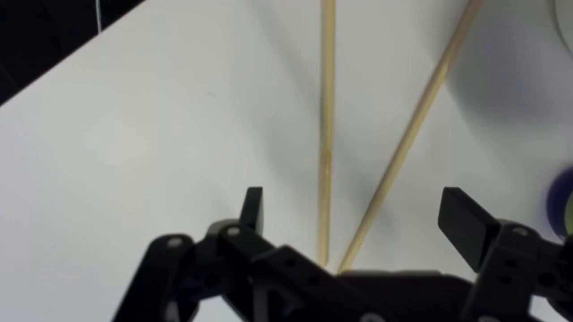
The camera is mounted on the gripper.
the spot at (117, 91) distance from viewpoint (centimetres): 18.5
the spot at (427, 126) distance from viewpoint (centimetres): 19.1
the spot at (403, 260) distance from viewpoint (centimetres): 20.1
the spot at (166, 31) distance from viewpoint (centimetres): 18.1
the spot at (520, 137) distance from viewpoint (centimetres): 19.3
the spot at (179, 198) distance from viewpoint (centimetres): 19.4
